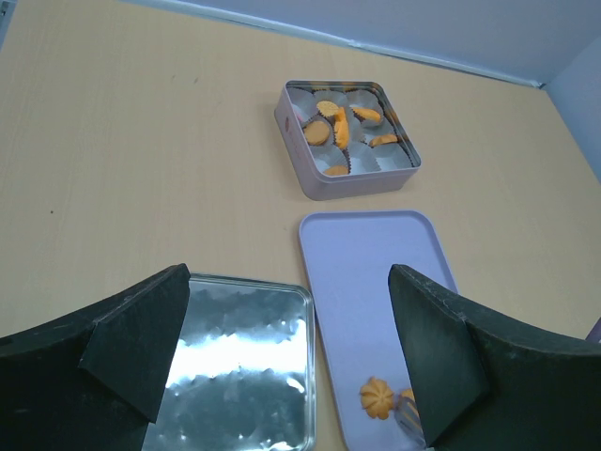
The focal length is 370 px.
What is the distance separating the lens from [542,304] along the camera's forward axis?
57.2 centimetres

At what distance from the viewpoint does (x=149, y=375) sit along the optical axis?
4.41 inches

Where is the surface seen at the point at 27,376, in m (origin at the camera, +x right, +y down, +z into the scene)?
(-0.048, 0.025, 0.063)

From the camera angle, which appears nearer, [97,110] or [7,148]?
[7,148]

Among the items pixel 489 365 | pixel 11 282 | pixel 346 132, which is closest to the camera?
pixel 489 365

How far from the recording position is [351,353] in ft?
1.438

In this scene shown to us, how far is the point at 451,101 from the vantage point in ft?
2.475

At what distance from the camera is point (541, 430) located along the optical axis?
62 millimetres

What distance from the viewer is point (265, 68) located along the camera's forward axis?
62.6cm

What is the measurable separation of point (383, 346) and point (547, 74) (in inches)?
34.24

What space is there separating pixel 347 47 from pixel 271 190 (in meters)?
0.411

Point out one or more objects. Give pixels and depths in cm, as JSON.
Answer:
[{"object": "silver lid", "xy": [240, 366], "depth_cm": 39.3}, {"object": "purple tray", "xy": [366, 255], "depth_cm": 51.0}]

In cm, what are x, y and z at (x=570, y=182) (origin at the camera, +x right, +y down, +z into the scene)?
(55.6, -10.0, 75.5)

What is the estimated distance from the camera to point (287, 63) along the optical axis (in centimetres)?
64.9

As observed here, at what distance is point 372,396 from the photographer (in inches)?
16.38

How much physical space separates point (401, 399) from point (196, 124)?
0.451 meters

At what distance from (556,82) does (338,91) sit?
68.2 centimetres

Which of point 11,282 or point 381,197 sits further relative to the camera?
point 381,197
